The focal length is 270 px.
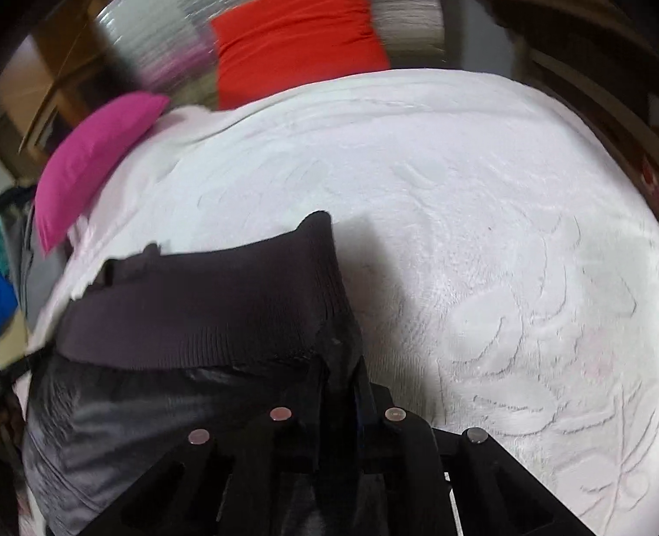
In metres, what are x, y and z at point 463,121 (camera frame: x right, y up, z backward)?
(0.141, 0.161, -0.229)

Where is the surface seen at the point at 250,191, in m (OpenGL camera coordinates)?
(-0.077, 0.075, -0.245)

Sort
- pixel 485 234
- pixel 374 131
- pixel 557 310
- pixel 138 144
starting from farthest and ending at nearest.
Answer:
1. pixel 138 144
2. pixel 374 131
3. pixel 485 234
4. pixel 557 310

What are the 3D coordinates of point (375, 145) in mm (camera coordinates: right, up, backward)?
(43, 117, -234)

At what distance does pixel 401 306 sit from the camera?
146mm

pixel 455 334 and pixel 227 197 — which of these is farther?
pixel 227 197

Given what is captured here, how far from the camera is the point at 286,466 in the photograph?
58 mm

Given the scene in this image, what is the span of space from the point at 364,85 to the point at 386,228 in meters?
0.316

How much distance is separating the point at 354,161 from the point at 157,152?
0.411 m

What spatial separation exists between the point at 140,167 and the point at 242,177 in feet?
1.043

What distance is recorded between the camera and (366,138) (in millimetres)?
244

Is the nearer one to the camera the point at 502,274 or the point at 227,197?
the point at 502,274

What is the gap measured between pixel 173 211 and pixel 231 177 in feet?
0.286

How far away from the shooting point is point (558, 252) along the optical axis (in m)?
0.131

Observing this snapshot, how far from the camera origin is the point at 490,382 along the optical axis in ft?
0.357

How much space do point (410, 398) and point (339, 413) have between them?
0.164 feet

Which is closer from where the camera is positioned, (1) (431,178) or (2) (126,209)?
(1) (431,178)

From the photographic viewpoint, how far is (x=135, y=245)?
0.282 m

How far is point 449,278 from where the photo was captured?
14.6cm

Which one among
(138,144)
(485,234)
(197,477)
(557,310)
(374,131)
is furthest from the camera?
(138,144)

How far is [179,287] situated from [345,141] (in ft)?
0.669

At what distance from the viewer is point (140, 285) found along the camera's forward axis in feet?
0.547

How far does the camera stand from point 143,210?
0.344 meters
